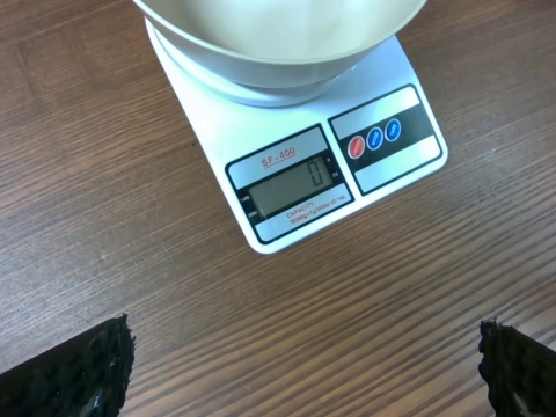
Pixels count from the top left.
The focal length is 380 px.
Q1. Work out how far the white scale at (326, 174) is from the camera's viewpoint. [m]
A1. 0.242 m

Q2. What depth would a depth sensor at the camera report for the point at (374, 371) (m)?
A2. 0.250 m

Q3. Estimate the camera's range to the point at (445, 258). [m]
A3. 0.262 m

Q4. depth of the point at (448, 158)
[m]
A4. 0.271 m

